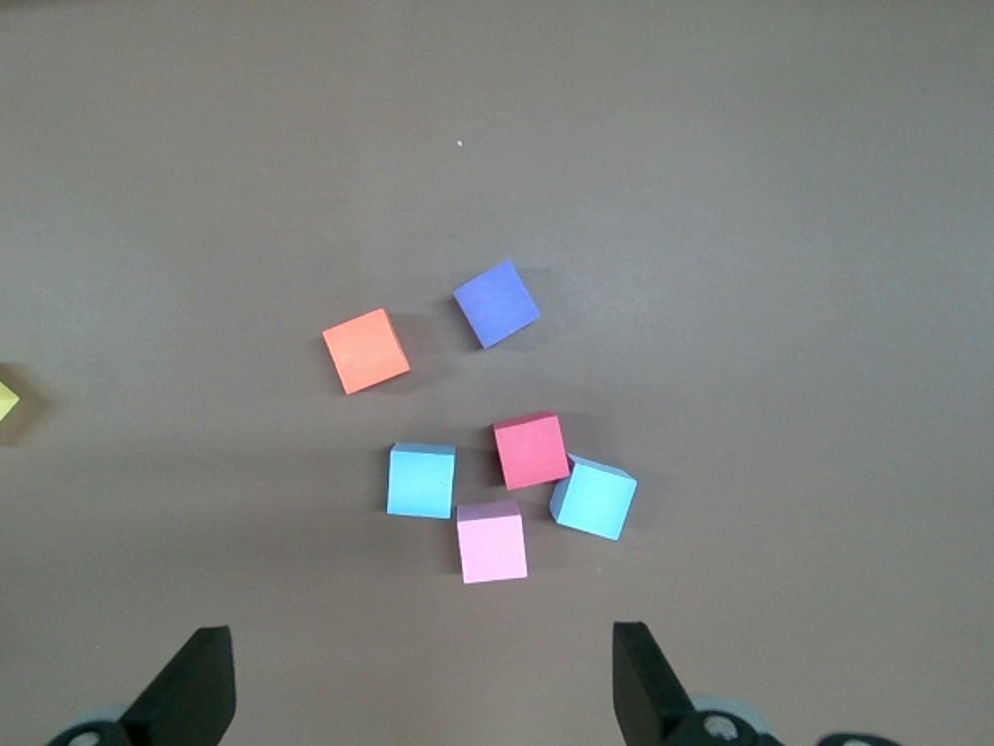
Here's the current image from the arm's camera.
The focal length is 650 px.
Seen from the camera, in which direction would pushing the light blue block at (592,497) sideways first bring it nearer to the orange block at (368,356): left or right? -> left
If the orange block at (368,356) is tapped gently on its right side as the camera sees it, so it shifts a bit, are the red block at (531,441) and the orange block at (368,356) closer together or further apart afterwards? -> further apart
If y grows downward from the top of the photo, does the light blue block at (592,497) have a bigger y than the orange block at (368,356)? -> yes
